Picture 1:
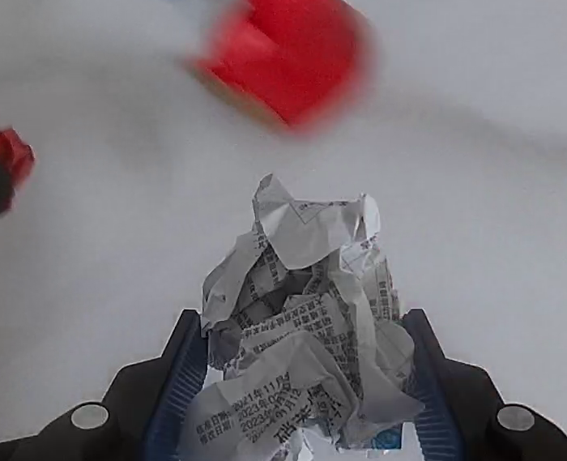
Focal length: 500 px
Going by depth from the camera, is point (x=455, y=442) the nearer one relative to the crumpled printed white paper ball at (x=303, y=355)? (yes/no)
Yes.

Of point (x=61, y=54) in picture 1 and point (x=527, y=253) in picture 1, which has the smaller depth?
Point (x=527, y=253) in picture 1.

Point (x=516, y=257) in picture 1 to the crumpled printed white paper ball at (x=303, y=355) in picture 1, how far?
6.5 inches.

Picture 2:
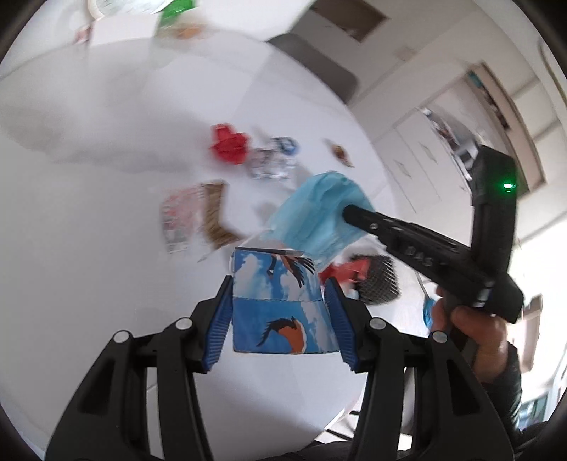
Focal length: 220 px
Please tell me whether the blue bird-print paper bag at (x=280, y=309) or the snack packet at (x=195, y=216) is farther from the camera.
The snack packet.

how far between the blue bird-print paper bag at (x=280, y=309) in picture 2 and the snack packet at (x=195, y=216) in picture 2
7.9 inches.

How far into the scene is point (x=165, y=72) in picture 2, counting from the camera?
13.0 inches.

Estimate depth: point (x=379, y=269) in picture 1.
4.7 inches.

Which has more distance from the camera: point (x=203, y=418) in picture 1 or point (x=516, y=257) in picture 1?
Point (x=516, y=257) in picture 1.

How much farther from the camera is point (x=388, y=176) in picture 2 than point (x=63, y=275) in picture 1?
64.4 inches.

